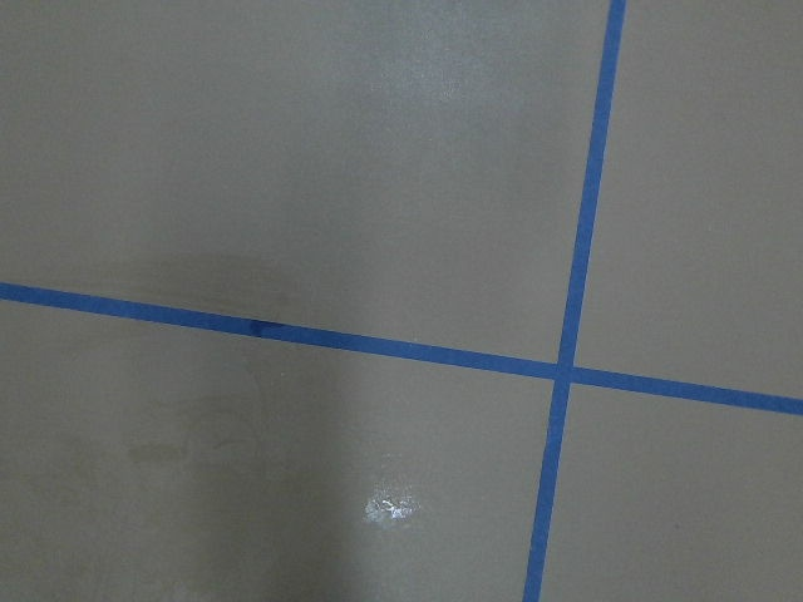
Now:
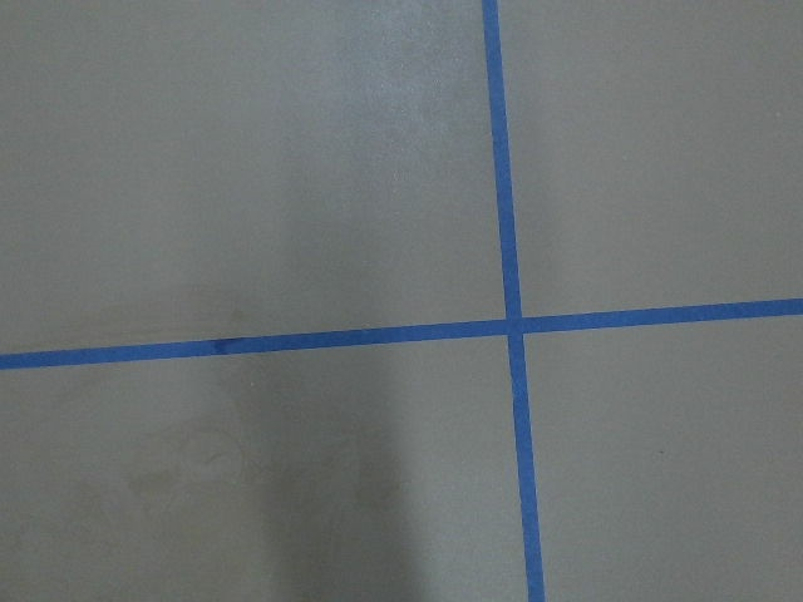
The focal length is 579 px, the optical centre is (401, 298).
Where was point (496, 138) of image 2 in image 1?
[589, 176]
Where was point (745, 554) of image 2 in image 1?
out of view
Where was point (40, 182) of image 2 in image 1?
[92, 105]
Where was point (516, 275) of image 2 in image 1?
[577, 321]
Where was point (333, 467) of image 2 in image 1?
[348, 476]
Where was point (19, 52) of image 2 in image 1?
out of view
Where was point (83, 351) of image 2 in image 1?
[105, 301]
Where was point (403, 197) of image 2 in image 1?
[481, 215]
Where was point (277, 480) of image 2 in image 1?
[288, 479]
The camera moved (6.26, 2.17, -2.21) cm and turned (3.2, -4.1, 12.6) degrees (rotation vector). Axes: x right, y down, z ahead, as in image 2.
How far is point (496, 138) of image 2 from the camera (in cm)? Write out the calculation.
Match in image 1: (589, 176)
Lens distortion: small
With the camera's turn undone = (589, 176) rotated by (-3.2, 4.1, -12.6) degrees = (605, 164)
Shift in x = 605 - 496 = 109 px
Pixels from centre = 605 - 401 = 204 px
Depth = (focal length * move right - pixels from centre * move ahead) / shift = (579 * 6.26 - 204 * (-2.21)) / 109 = (3624.54 - (-450.84)) / 109 = 4075.38 / 109 = 37.4 cm
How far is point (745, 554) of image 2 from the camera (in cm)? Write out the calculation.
Match in image 1: out of view, so can't triangulate
Depth ≈ 35.2 cm
